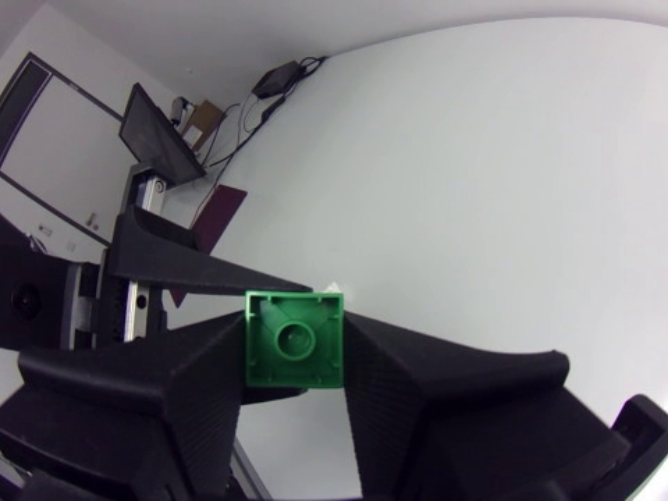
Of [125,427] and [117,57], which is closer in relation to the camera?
[125,427]

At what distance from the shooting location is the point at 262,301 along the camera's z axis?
0.334ft

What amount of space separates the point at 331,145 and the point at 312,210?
15.8cm

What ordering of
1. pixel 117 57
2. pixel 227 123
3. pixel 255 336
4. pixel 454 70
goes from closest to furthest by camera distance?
1. pixel 255 336
2. pixel 454 70
3. pixel 227 123
4. pixel 117 57

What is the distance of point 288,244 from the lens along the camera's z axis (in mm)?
542

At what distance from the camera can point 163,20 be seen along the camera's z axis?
3.485ft

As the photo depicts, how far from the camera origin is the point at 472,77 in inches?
16.97

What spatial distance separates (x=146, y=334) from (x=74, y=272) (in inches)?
1.74

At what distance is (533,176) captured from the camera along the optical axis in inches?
11.77

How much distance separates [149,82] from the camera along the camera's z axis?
2018 millimetres

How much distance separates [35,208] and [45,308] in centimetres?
288.2

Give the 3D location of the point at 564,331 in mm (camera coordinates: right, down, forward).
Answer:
(203, 73, 216)

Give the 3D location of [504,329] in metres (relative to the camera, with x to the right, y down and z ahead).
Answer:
(0.159, 0.073, 0.257)

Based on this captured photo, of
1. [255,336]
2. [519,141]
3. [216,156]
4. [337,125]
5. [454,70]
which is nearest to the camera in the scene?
[255,336]

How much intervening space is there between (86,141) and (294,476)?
275.5cm

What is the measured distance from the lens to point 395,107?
529mm

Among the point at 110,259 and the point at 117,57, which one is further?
the point at 117,57

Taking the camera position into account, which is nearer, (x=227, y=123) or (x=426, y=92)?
(x=426, y=92)

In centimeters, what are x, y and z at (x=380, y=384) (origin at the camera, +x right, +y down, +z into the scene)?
(1.1, 2.9, 6.5)

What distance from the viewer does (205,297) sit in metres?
0.657

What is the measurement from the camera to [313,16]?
0.730 meters

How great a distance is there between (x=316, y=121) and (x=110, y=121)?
2275 mm

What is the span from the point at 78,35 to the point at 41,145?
0.998m
